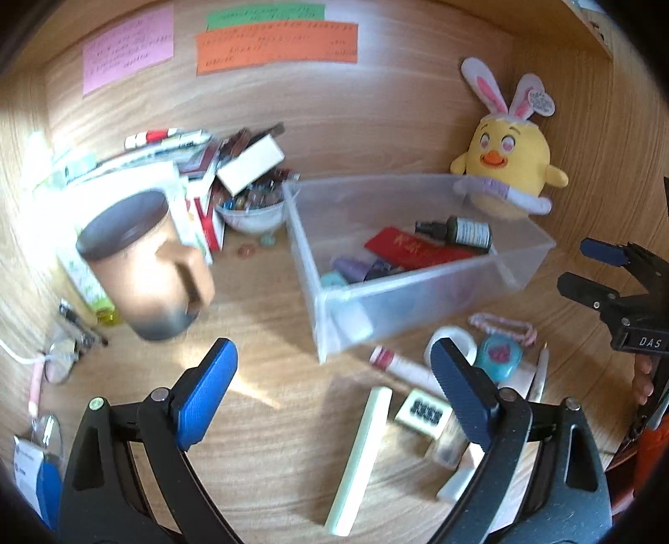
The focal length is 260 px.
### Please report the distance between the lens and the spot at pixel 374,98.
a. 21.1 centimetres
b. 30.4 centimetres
b.

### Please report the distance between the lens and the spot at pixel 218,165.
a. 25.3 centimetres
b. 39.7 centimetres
a.

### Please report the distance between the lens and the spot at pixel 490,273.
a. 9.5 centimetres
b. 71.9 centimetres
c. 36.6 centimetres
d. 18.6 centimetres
d.

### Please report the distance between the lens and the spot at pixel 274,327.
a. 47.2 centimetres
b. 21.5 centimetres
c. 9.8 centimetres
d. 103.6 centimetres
b.

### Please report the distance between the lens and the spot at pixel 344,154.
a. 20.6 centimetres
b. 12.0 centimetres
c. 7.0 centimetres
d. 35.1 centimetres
d.

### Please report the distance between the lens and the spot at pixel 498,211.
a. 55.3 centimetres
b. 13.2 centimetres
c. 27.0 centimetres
c.

